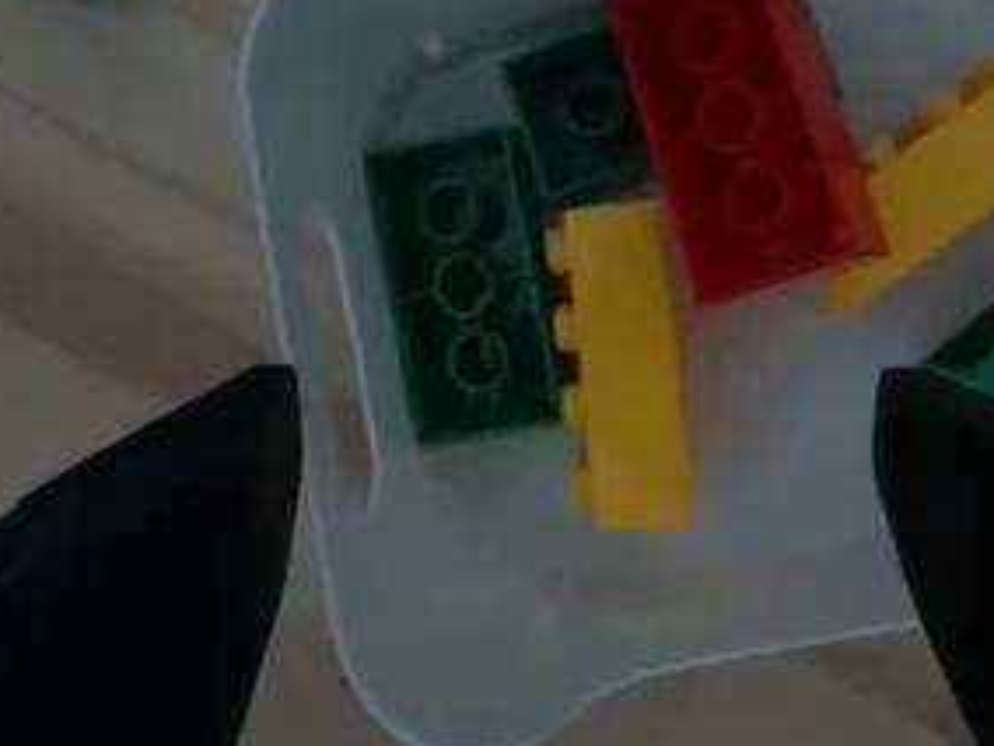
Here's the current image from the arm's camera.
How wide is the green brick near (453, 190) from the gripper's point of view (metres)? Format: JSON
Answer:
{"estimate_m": 0.033}
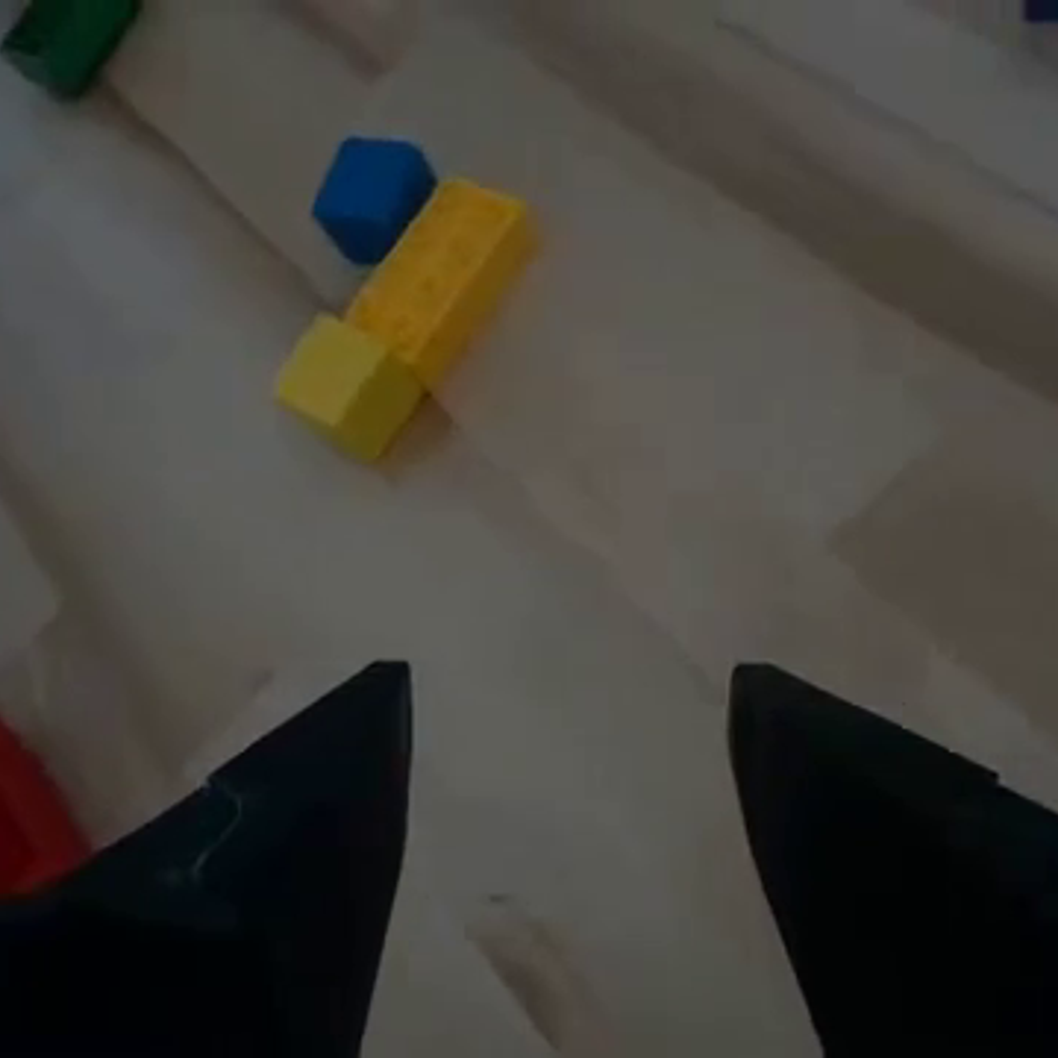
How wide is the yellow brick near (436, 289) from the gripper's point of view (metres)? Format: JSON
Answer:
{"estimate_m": 0.036}
